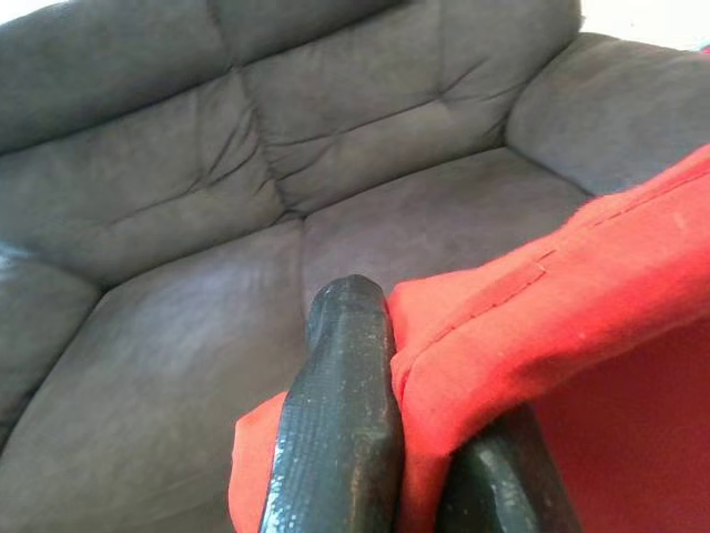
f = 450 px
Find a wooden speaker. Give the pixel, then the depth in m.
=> Not visible.
So how far away from us is point (100,87) in this picture, in m? Digits only.
=> 0.845
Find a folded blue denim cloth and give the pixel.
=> No folded blue denim cloth in this image.
Point to any sofa seat.
=> (199,333)
